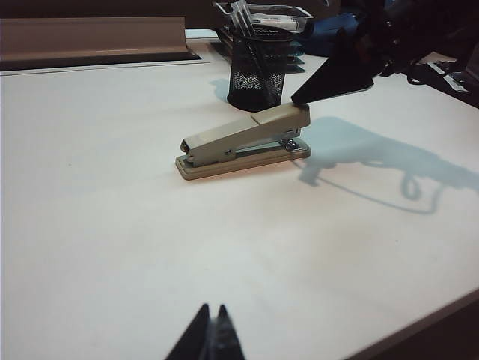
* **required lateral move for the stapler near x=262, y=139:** right
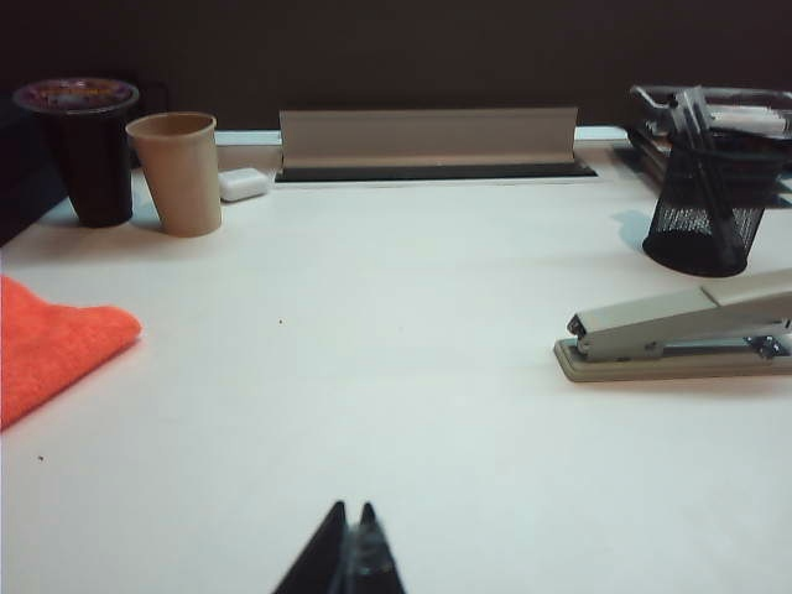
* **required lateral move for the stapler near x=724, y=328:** right
